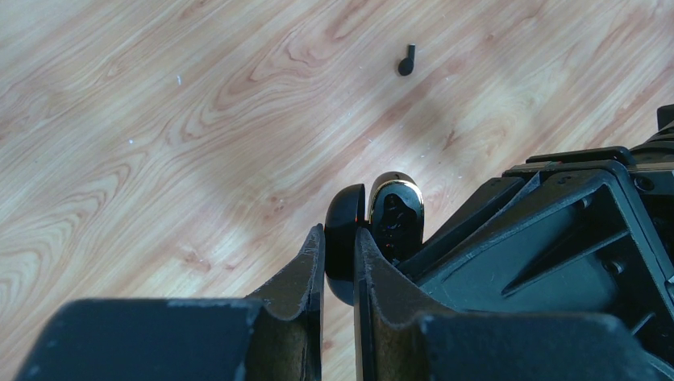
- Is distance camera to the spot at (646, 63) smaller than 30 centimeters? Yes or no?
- No
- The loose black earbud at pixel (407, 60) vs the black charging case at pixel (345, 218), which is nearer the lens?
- Closer: the black charging case
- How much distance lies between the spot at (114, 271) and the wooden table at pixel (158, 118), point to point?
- ~14.0 centimeters
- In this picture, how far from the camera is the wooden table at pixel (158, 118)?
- The wooden table at pixel (158, 118) sits about 29.1 centimeters away.
